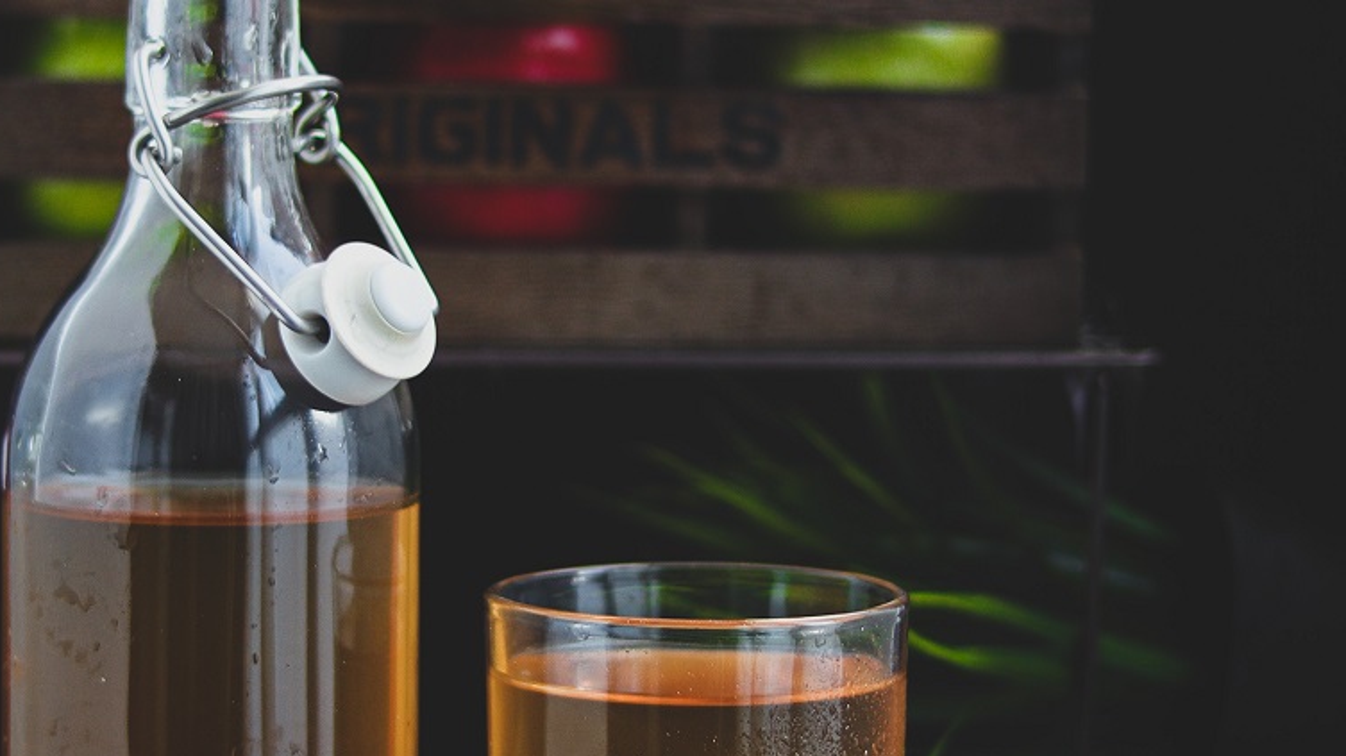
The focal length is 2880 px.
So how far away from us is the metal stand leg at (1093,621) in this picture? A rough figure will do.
Maybe 85 centimetres.

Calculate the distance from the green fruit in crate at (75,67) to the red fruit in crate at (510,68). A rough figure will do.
Around 13 centimetres, point to point.

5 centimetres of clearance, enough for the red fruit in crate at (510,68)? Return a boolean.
false

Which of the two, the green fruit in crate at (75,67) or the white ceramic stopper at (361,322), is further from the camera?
That would be the green fruit in crate.

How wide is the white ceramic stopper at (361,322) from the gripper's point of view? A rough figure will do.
I'd estimate 3 centimetres.

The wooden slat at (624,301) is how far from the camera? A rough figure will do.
Approximately 84 centimetres.

